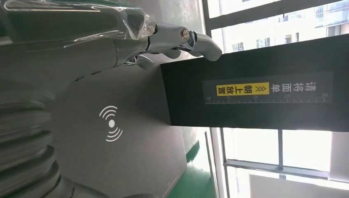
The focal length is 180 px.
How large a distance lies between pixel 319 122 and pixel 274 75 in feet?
0.316

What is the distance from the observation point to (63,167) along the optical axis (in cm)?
19.2

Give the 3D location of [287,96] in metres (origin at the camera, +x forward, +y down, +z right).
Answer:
(0.281, -0.005, 0.179)

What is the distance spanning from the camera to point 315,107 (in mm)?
266

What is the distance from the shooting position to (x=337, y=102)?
0.252 m

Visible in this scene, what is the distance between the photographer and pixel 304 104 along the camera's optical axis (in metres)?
0.272

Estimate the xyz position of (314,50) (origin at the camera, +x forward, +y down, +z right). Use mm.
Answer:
(252, -72, 200)

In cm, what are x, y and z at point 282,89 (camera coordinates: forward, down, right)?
(28.3, -1.7, 17.1)

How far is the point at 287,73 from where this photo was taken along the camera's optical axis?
0.901 feet

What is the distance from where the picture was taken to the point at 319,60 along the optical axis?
9.93 inches

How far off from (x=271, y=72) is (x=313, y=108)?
0.083 metres

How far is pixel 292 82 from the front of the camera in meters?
0.273

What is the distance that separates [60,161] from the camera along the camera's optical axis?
189 millimetres

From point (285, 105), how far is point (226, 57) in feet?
0.409

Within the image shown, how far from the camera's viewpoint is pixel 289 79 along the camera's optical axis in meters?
0.275
